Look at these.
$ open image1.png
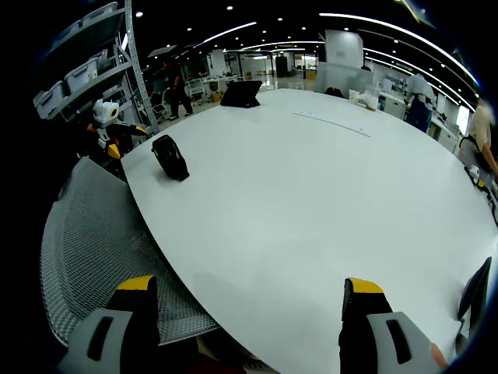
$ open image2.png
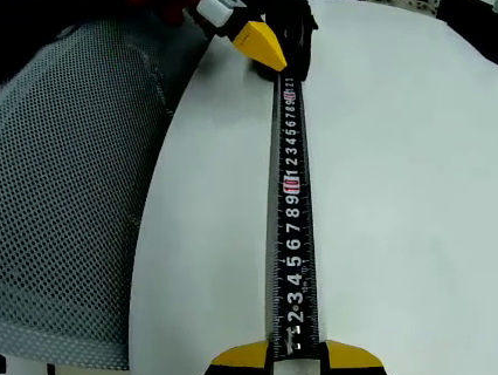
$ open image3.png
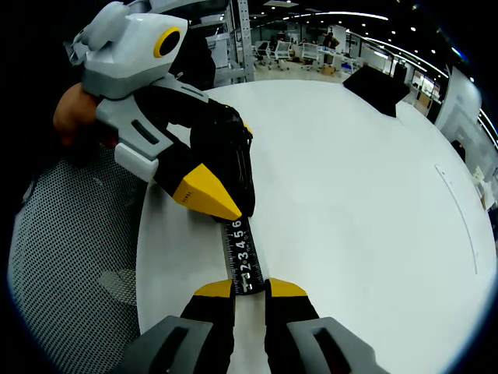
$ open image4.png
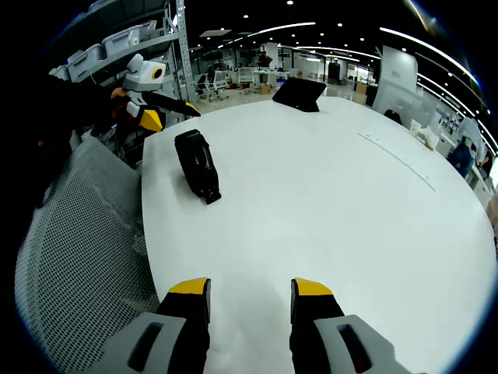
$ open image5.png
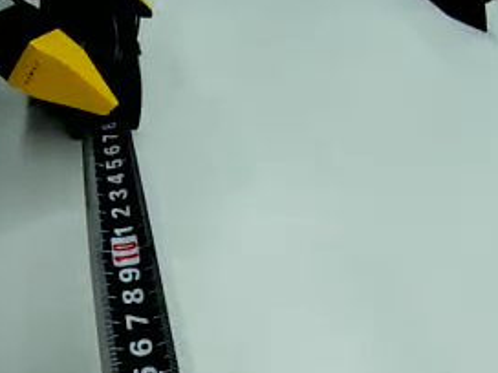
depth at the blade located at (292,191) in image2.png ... 14.5 centimetres
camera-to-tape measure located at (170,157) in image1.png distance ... 30.2 centimetres
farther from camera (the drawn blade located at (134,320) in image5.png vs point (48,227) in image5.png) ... point (48,227) in image5.png
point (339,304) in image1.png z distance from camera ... 13.2 centimetres
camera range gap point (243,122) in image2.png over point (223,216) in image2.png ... 4.1 centimetres
